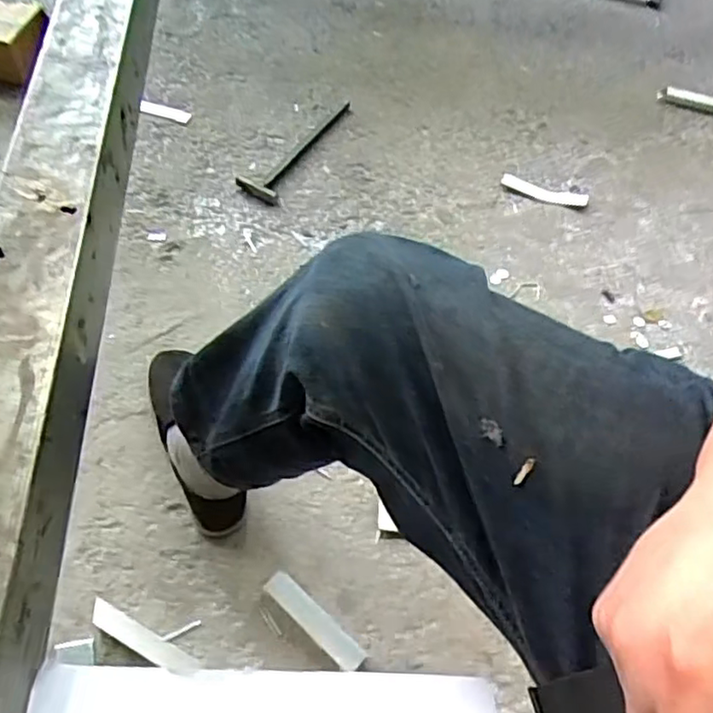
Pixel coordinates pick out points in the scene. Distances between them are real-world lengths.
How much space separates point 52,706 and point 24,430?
171 millimetres

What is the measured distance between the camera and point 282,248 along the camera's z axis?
110.5 cm

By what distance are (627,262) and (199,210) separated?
0.754 meters

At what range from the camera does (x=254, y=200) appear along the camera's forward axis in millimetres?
1161

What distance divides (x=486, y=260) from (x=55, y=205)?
747 mm

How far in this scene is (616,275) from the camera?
44.32 inches

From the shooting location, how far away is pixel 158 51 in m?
1.331

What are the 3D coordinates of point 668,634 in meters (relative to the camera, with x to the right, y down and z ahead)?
(0.087, 0.078, 0.183)

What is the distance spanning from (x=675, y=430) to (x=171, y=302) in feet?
2.646

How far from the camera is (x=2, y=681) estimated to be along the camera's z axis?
0.359 metres

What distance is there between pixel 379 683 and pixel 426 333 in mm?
230

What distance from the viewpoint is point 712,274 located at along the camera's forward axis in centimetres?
113.3

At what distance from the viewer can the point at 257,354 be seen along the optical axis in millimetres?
554

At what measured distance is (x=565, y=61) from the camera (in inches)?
62.41

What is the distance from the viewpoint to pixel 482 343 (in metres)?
0.402

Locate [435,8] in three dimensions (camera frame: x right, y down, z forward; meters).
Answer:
(0.196, -0.862, 1.624)

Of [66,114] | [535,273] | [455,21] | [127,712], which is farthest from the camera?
[455,21]

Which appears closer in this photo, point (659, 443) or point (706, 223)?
point (659, 443)

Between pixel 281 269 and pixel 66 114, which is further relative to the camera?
pixel 281 269

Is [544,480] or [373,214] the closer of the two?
[544,480]

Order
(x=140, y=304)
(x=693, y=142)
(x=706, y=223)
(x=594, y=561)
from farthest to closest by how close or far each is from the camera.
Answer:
1. (x=693, y=142)
2. (x=706, y=223)
3. (x=140, y=304)
4. (x=594, y=561)

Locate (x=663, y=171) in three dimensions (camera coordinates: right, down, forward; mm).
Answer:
(621, -374, 1325)

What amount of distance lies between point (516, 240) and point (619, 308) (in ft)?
0.698
